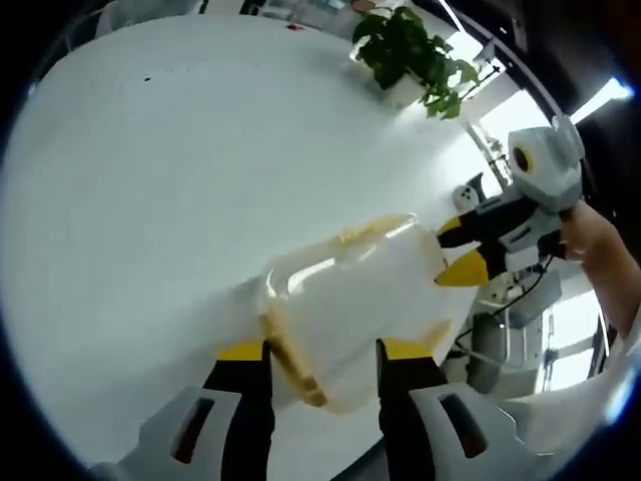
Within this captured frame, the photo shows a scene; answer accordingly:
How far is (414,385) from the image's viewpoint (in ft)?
0.206

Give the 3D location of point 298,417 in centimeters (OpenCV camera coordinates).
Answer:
(-2.4, 16.0, 14.2)

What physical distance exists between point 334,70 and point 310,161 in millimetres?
390

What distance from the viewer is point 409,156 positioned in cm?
40.8

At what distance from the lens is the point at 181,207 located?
15.9 cm

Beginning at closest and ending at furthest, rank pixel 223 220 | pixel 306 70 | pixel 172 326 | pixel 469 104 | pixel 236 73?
1. pixel 172 326
2. pixel 223 220
3. pixel 236 73
4. pixel 306 70
5. pixel 469 104

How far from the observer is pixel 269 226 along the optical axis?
0.198m

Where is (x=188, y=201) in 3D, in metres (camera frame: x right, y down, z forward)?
(-0.126, -0.036, 0.164)

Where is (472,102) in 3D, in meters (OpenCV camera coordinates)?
(3.467, -3.269, 3.317)

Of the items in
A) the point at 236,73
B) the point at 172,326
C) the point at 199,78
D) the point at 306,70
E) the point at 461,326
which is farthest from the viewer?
the point at 306,70

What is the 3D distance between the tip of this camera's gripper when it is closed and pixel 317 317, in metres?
0.060

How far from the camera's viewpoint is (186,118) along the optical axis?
0.186 metres

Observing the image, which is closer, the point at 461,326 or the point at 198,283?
the point at 198,283

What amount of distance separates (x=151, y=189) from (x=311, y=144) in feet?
0.679

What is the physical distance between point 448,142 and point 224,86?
790 mm

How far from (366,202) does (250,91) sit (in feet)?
0.809

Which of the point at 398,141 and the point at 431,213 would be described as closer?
the point at 431,213

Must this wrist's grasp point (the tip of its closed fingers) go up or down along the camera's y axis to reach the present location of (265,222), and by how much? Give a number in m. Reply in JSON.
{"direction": "up", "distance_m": 0.067}

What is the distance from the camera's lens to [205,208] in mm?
171

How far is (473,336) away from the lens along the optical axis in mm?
864

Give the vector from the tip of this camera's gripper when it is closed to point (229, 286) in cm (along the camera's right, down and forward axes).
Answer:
(-7.7, -1.3, 3.6)

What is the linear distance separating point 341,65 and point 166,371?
2.438 feet

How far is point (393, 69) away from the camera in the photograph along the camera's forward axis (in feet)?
1.271

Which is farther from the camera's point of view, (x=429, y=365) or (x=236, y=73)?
(x=236, y=73)

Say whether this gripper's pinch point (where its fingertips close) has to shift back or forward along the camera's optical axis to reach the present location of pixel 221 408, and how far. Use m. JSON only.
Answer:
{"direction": "back", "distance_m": 0.078}

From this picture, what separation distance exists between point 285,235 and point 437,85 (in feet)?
1.877

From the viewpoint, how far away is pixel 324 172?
25.8 centimetres
